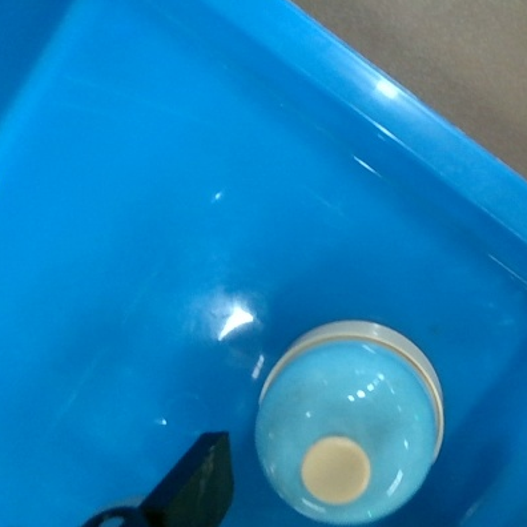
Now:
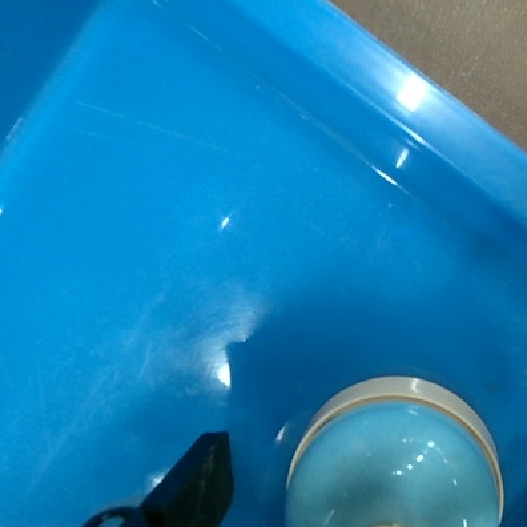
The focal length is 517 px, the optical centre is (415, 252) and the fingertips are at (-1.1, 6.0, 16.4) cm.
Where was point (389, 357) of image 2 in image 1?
[351, 305]
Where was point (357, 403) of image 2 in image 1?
[321, 341]
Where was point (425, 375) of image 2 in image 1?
[379, 320]
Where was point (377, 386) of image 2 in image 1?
[339, 327]
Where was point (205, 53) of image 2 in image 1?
[180, 38]
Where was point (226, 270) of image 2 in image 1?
[214, 233]
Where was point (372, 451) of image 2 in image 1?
[329, 380]
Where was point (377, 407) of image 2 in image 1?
[336, 345]
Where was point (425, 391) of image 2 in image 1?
[378, 333]
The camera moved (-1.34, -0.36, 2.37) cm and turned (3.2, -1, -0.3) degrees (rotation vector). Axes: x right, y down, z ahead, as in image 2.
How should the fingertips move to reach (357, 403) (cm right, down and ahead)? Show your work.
In image 1: (321, 341)
Lens distortion: small
Without the rotation = (321, 341) rotated by (-3.2, 1, 0.3) degrees = (329, 370)
Disparity in y = 370 - 403 = -33 px
Pixels from centre = 370 - 252 = 118 px
Depth = (focal length · move down - pixels from centre · move ahead) / disparity = (517 · (-0.36) - 118 · 2.37) / (-33) = (-186.12 - 279.66) / (-33) = -465.78 / (-33) = 14.1 cm
Right of the camera = (x - centre x) · depth / focal length = (357 - 415) · 14.1 / 517 = -1.6 cm
Down from the camera = (y - centre y) · depth / focal length = (403 - 252) · 14.1 / 517 = 4.1 cm
Offset = (right, down, depth) - fingertips = (-1.6, 4.1, 14.1) - (-1.1, 6.0, 16.4) = (-0.5, -1.9, -2.3) cm
Would closing now pinch that exact spot? no
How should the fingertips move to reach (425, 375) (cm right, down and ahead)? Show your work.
In image 1: (379, 320)
Lens distortion: small
Without the rotation = (379, 320) rotated by (-3.2, 1, 0.3) degrees = (387, 349)
Disparity in x = 387 - 425 = -38 px
Pixels from centre = 387 - 415 = -28 px
Depth = (focal length · move right - pixels from centre · move ahead) / disparity = (517 · (-1.34) - (-28) · 2.37) / (-38) = (-692.78 - (-66.36)) / (-38) = -626.42 / (-38) = 16.5 cm
Right of the camera = (x - centre x) · depth / focal length = (425 - 415) · 16.5 / 517 = 0.3 cm
Down from the camera = (y - centre y) · depth / focal length = (375 - 252) · 16.5 / 517 = 3.9 cm
Offset = (right, down, depth) - fingertips = (0.3, 3.9, 16.5) - (-1.1, 6.0, 16.4) = (1.4, -2.1, 0.1) cm
Would closing now pinch that exact spot? no
